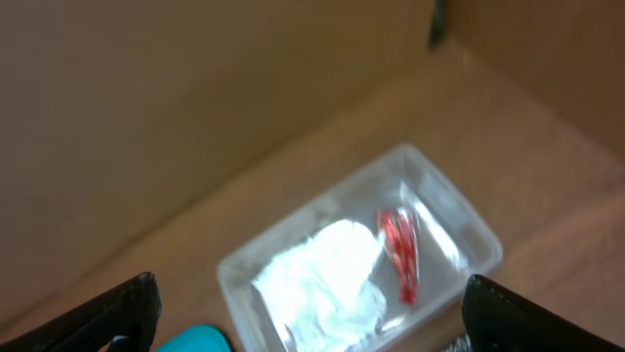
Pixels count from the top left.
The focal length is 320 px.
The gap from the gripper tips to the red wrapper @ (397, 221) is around 0.406 m.
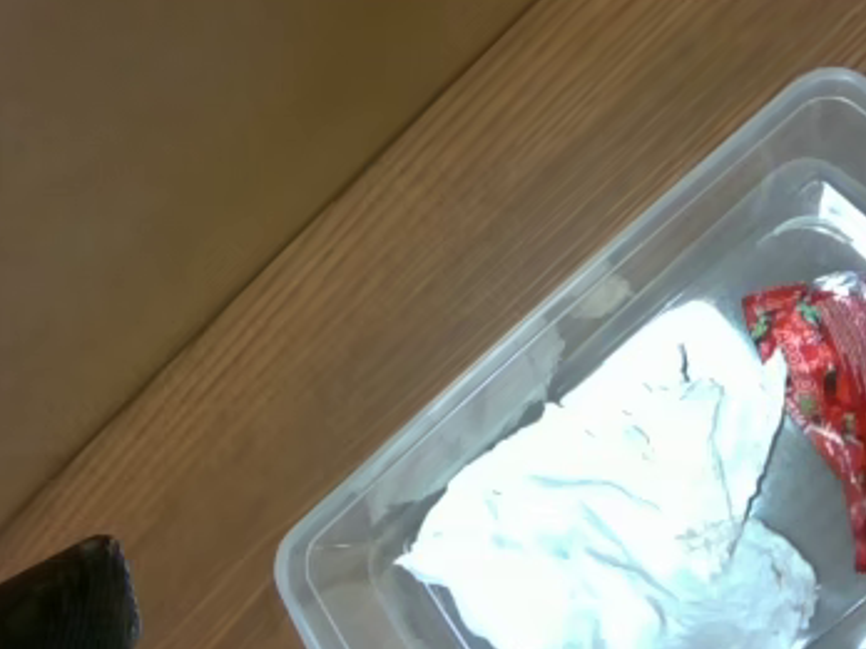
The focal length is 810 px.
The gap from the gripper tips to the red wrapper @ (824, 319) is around 0.309 m.
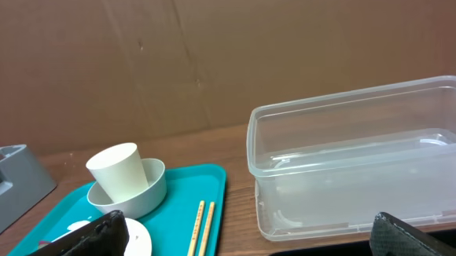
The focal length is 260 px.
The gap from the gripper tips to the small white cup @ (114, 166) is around 0.335 m.
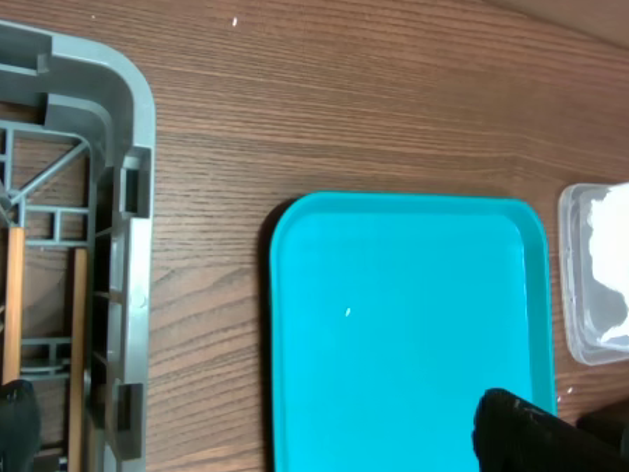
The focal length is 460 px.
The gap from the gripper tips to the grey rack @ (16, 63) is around 0.174 m.
